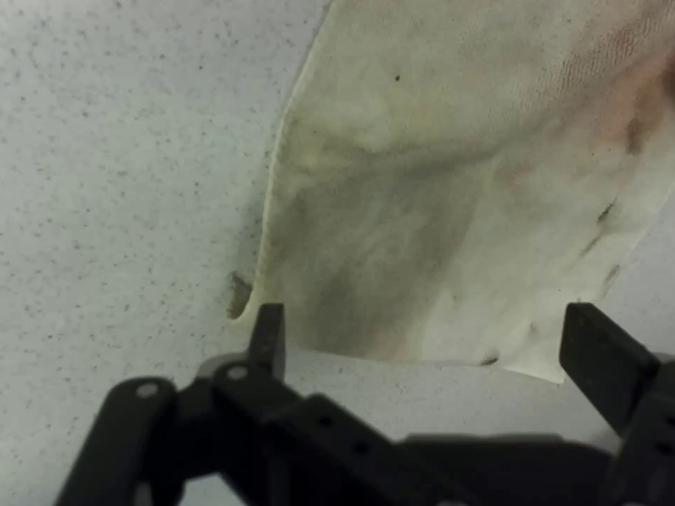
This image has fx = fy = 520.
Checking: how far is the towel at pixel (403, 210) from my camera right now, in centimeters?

27.0

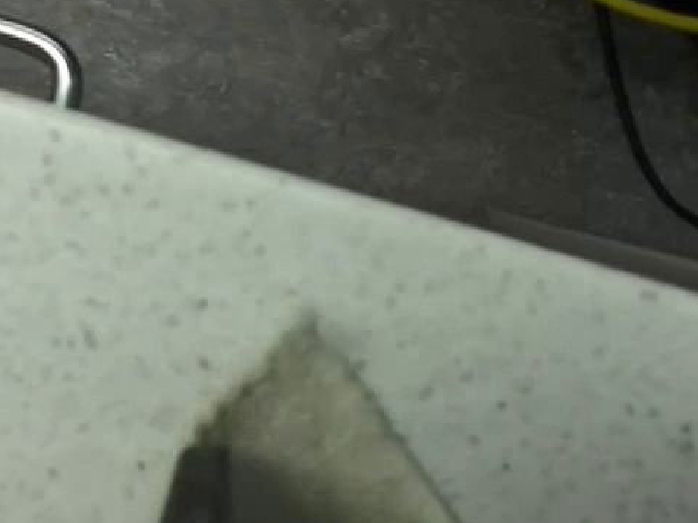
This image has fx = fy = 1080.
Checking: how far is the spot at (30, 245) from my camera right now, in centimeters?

17.4

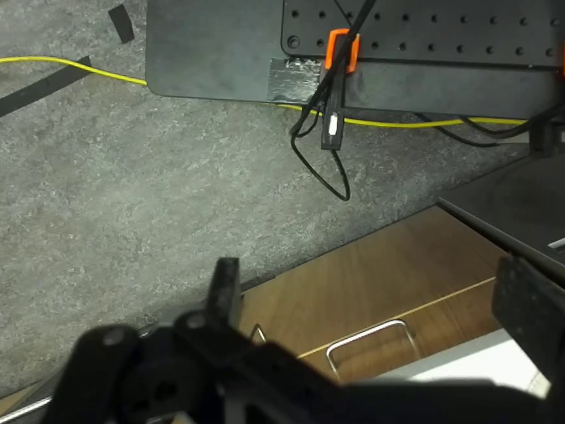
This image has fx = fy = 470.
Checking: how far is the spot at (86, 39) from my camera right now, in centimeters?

146.5

